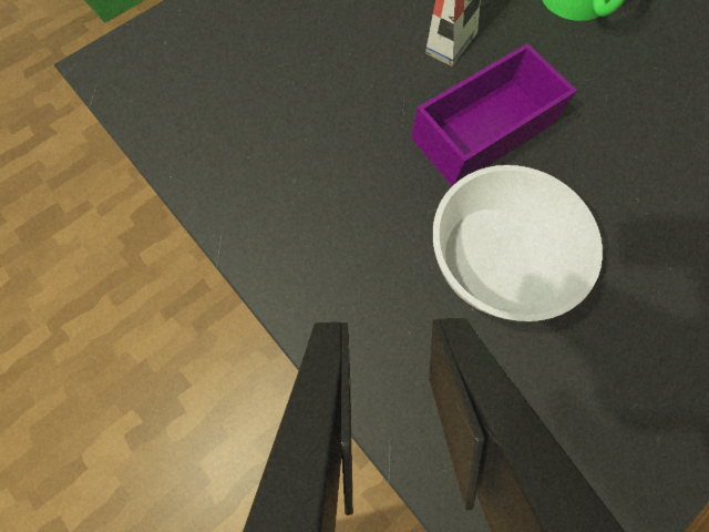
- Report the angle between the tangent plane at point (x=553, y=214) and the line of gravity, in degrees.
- 18 degrees
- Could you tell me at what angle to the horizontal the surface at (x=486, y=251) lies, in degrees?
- 0 degrees
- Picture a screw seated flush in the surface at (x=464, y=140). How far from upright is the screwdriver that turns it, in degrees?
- 0 degrees
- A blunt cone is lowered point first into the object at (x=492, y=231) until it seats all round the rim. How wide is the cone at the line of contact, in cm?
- 11 cm
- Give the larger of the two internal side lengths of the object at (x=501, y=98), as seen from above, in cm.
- 11 cm
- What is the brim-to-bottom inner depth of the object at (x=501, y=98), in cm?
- 4 cm
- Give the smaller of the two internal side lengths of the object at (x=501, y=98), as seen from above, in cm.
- 5 cm
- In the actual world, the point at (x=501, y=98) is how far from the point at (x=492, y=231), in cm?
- 14 cm
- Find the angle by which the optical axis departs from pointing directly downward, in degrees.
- 18 degrees
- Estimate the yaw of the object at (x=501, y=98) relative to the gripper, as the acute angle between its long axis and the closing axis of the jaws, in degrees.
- 32 degrees
